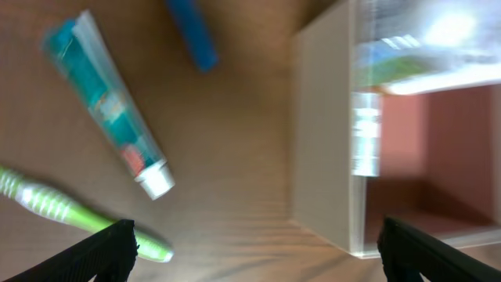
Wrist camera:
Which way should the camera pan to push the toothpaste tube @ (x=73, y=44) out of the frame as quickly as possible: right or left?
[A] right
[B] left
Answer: [A] right
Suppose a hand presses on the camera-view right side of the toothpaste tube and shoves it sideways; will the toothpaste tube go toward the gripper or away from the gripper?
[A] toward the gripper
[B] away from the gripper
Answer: [B] away from the gripper
